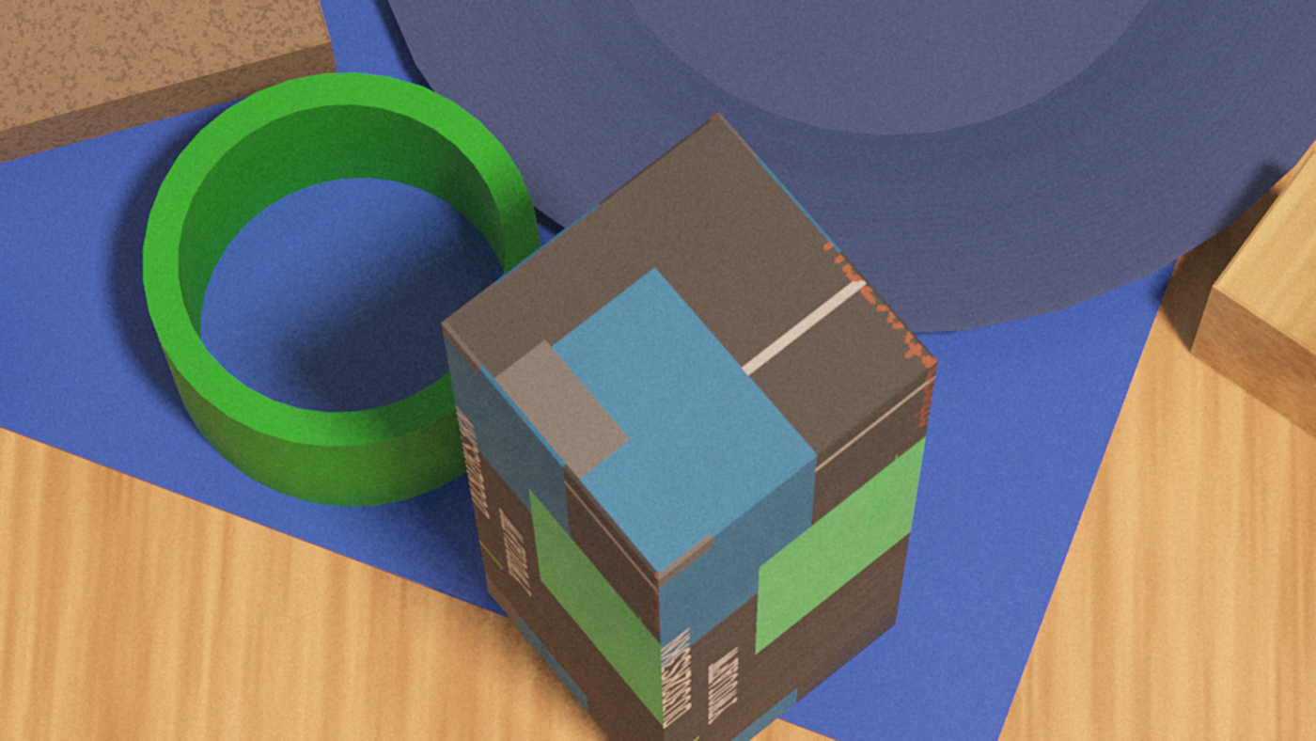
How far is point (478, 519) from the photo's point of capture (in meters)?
0.958

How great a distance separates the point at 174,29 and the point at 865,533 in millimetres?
239

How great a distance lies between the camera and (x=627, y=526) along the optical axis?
2.694 feet

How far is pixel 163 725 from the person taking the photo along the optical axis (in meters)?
1.013

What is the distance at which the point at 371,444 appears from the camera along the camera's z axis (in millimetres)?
983

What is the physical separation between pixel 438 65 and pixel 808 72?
3.58 inches

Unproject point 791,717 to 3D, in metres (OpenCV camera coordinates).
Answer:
(0.031, 0.082, 1.010)

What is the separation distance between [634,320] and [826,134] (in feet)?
0.745

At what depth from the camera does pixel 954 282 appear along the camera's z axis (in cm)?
102.9

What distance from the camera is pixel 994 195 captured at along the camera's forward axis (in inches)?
40.94

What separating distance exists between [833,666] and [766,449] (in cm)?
18.8

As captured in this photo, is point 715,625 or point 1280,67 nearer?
point 715,625

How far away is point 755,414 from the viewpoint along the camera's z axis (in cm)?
82.8

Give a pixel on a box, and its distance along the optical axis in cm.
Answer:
(692, 448), 82.6 cm

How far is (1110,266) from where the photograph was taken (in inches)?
40.52

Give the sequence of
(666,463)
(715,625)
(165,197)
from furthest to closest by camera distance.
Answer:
(165,197) > (715,625) > (666,463)

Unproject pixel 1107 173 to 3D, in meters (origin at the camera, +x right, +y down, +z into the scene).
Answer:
(0.109, -0.048, 1.040)

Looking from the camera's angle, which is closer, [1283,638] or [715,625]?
[715,625]
